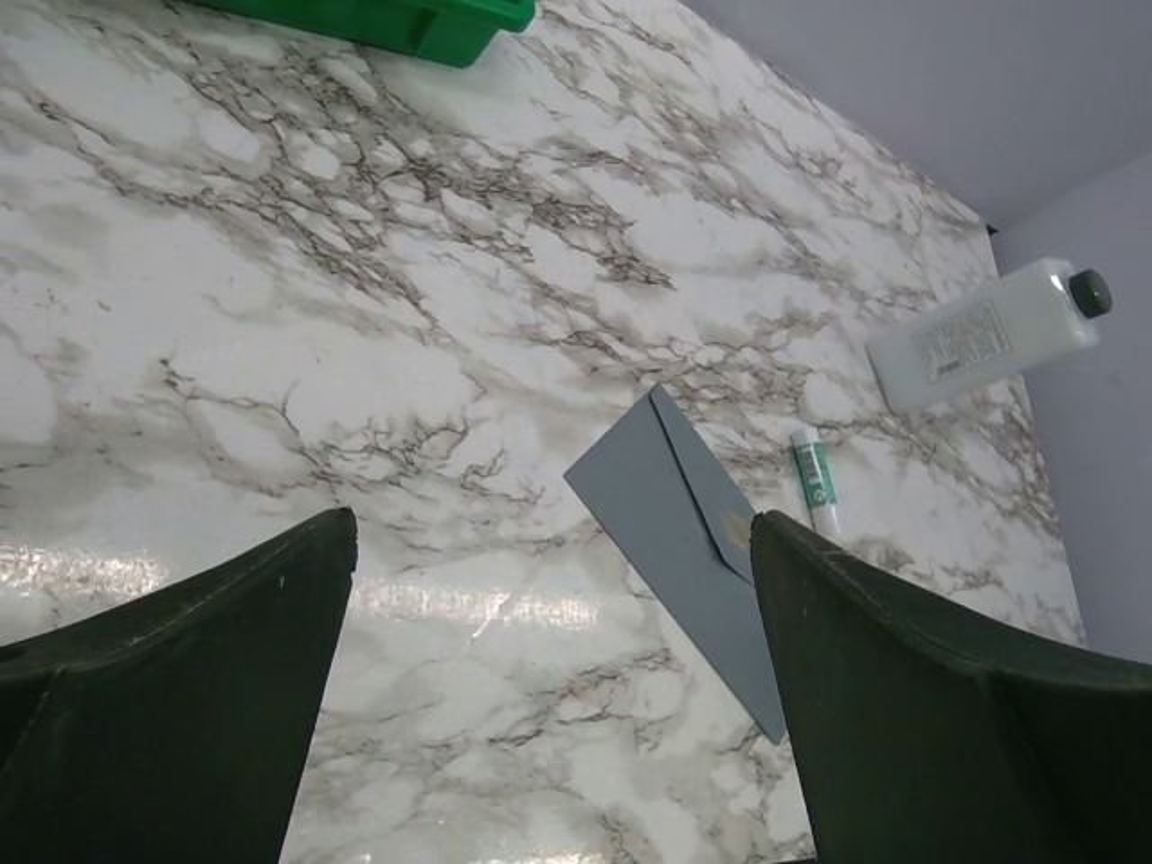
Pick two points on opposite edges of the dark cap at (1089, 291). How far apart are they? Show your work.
Physical size: about 3.4 cm
Opposite edges: (1080, 272), (1101, 314)
Apparent size = sqrt((1101 - 1080)^2 + (314 - 272)^2) = 47 px
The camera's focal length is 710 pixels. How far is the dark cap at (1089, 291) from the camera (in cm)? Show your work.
Distance = focal length * physical size / apparent size = 710 * 3.4 / 47 = 51.4 cm
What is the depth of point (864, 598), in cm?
9.6
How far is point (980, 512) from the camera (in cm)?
67.8
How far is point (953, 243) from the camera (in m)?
0.842
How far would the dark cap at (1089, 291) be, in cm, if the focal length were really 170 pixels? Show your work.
Distance = focal length * physical size / apparent size = 170 * 3.4 / 47 = 12.3 cm
